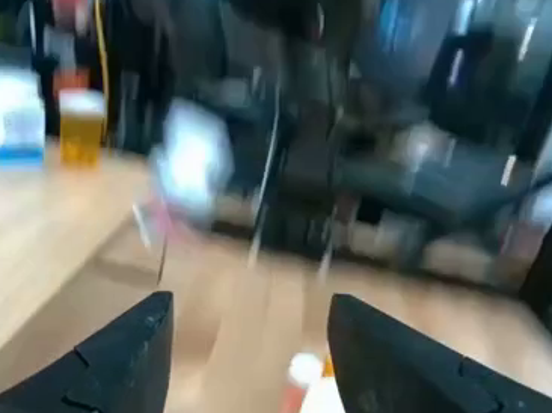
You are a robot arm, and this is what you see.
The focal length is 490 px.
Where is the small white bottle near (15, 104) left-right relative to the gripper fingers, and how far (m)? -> Left 0.193 m
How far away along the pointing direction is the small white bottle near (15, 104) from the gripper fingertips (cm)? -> 37.3 cm
